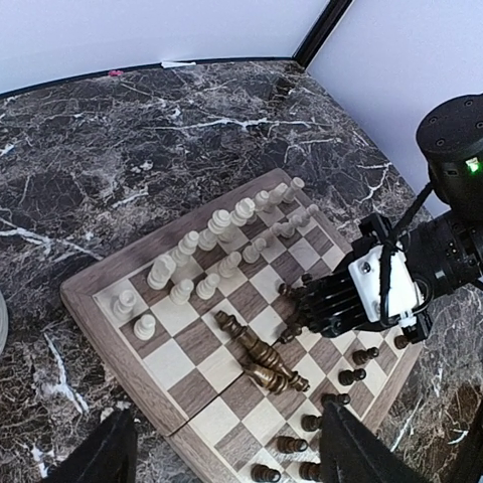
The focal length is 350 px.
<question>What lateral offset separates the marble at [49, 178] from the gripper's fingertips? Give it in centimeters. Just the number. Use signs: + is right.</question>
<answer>-17.7</answer>
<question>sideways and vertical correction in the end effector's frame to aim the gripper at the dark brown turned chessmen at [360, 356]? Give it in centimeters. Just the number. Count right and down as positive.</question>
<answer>(+13.5, +14.1)</answer>
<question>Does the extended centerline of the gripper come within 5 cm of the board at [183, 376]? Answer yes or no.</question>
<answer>no</answer>
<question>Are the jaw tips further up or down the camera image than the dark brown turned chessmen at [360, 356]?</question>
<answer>down</answer>
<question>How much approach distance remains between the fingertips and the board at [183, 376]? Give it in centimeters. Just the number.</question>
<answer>12.6</answer>
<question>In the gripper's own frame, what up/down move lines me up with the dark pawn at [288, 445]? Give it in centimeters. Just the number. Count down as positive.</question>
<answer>+15.8</answer>
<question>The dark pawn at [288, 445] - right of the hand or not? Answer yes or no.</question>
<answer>yes</answer>
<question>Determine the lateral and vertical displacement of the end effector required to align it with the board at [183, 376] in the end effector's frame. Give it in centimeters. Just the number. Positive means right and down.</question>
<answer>(-3.2, +10.9)</answer>
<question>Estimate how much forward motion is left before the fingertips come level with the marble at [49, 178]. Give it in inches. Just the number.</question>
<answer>9.9</answer>
